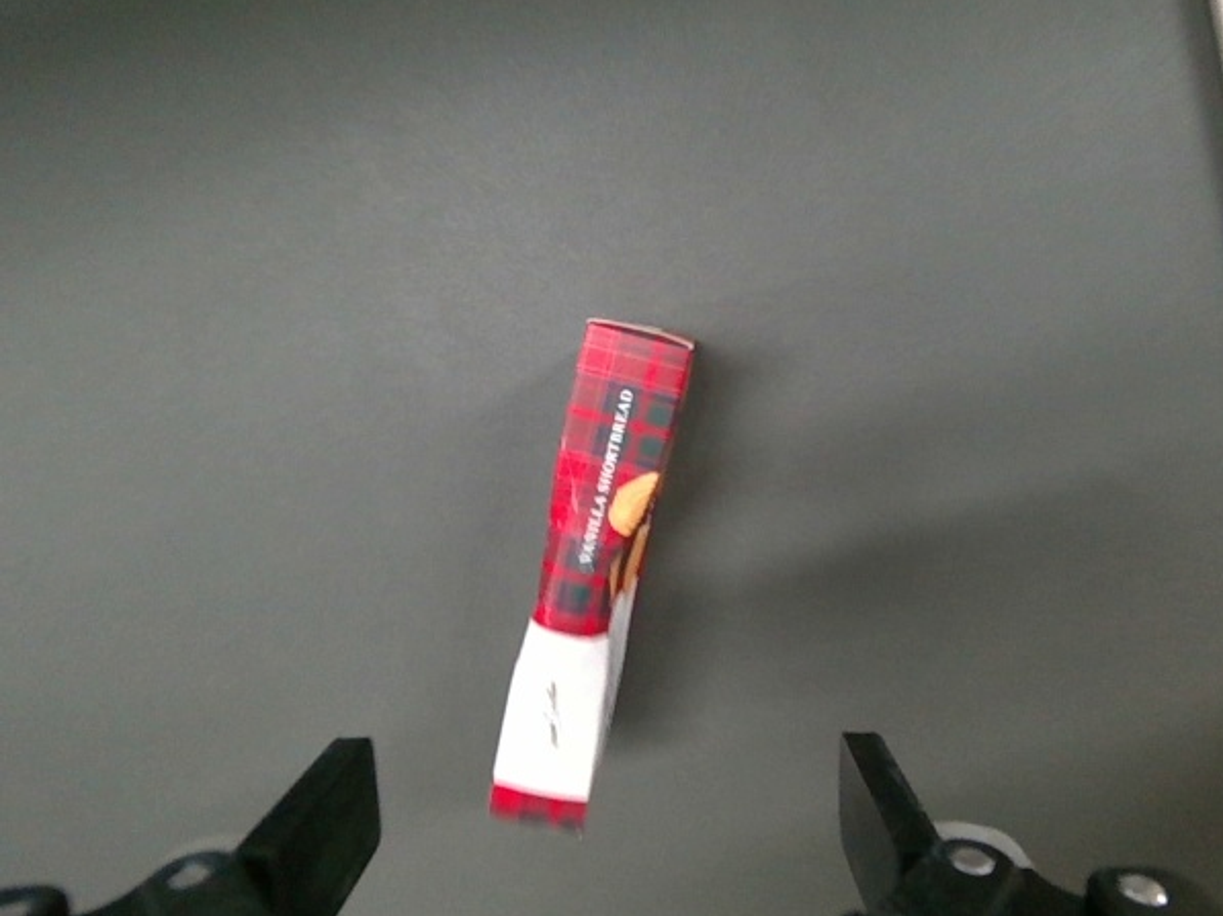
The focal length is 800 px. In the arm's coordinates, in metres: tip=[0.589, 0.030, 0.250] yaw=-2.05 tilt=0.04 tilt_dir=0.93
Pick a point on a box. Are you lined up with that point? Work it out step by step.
Box: pixel (607, 548)
Going straight down, the gripper lands at: (644, 548)
Gap right in the image ≈ -0.013 m
Gap up in the image ≈ 0.006 m
Image right, in the arm's axes = (cos(yaw), sin(yaw)) = (cos(-2.05), sin(-2.05)) = (-0.461, -0.887)
Image up, in the arm's axes = (-sin(yaw), cos(yaw)) = (0.887, -0.461)
Move = gap right × image right + gap up × image up = -0.013 × (-0.461, -0.887) + 0.006 × (0.887, -0.461) = (0.011, 0.009) m
New position = tip + move = (0.589, 0.030) + (0.011, 0.009) = (0.600, 0.039) m
Distance to move = √(0.011² + 0.009²) = 0.014 m
Lined up (within 0.02 m)? 0.014 < 0.02, so yes
